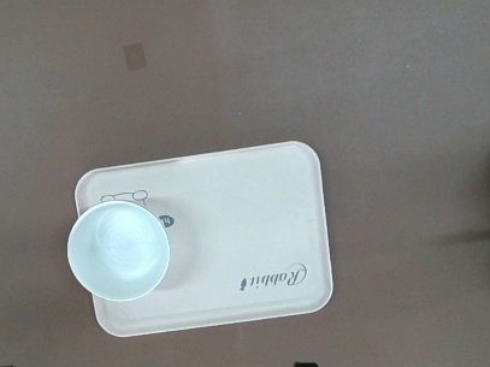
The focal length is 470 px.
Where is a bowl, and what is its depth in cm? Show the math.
Position in the image: (118, 252)
Edges: (68, 251), (169, 251)
Apparent span = 169 - 68 = 101 px
True span ~ 11.9 cm
Depth = focal length * true span / apparent span = 470 * 11.9 / 101 = 55.4 cm
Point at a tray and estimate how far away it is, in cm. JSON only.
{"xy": [255, 228], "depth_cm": 58.8}
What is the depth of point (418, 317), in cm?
59.8
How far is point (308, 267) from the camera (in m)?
0.59
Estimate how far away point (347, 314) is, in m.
0.60
